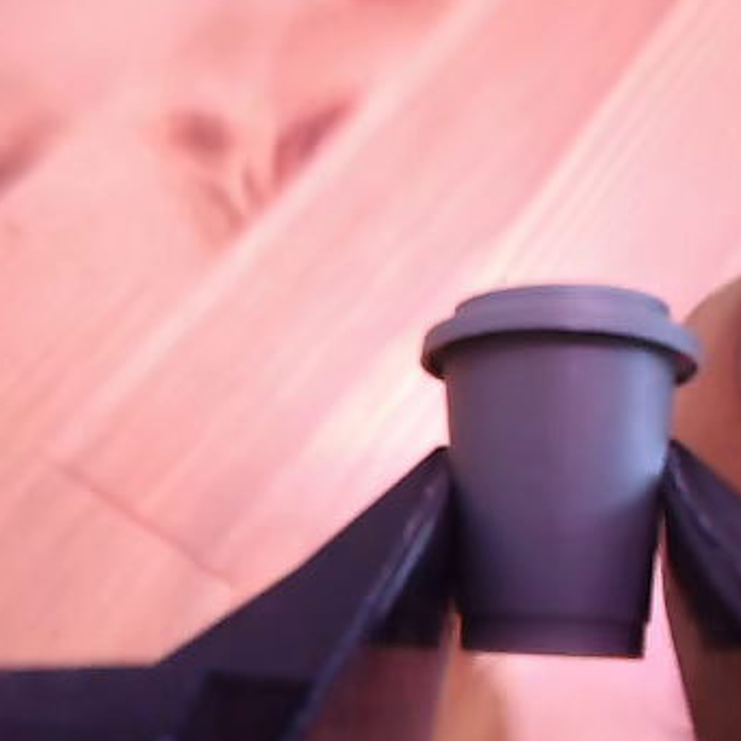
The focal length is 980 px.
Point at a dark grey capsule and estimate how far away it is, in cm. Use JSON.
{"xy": [557, 469], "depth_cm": 10.9}
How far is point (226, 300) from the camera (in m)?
0.207
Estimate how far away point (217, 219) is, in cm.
21.6
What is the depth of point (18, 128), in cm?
21.9
